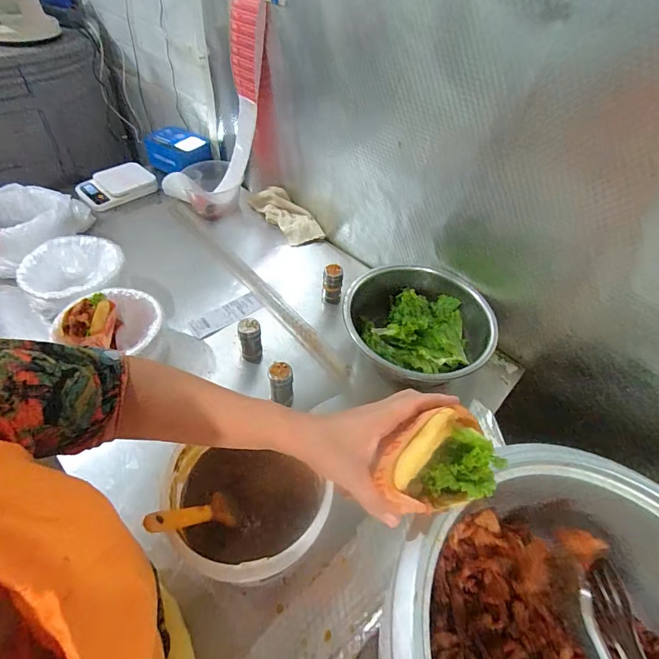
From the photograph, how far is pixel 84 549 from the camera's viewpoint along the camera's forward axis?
0.854 ft

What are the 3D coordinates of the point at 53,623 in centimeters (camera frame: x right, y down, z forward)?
(-12.8, 13.5, 19.0)

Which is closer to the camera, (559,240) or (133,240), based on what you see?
(559,240)

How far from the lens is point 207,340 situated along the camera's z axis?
0.783 metres

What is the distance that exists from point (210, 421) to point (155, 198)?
2.997 ft

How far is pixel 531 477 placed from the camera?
1.364 ft

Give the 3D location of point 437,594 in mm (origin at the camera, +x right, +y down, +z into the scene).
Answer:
(113, 276, 440)

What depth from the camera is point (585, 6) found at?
17.65 inches

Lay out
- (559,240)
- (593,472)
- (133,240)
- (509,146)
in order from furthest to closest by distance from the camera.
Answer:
1. (133,240)
2. (559,240)
3. (509,146)
4. (593,472)

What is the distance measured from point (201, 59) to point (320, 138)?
19.51 inches

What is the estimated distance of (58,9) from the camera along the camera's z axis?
127.6 centimetres

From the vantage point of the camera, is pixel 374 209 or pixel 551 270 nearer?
pixel 551 270

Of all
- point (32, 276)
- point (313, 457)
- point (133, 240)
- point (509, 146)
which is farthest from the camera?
point (133, 240)

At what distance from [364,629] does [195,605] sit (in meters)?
0.217

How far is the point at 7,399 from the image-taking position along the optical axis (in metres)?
0.264

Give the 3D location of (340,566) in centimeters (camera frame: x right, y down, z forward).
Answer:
(1.4, 31.5, 55.5)

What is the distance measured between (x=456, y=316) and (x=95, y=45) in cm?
153.1

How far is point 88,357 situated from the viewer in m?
0.362

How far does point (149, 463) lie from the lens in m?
0.616

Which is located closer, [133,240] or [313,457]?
[313,457]

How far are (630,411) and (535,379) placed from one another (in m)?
0.150

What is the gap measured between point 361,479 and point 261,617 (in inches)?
12.12

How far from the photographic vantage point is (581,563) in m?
0.391
